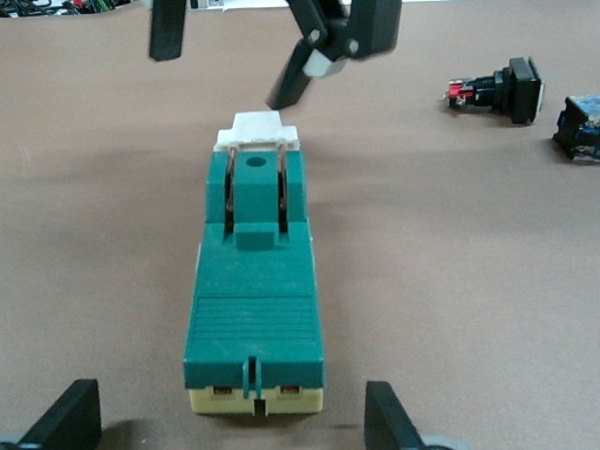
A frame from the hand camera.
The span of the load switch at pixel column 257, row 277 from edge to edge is 0.04 m.
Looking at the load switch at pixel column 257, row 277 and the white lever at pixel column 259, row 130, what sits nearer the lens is the load switch.
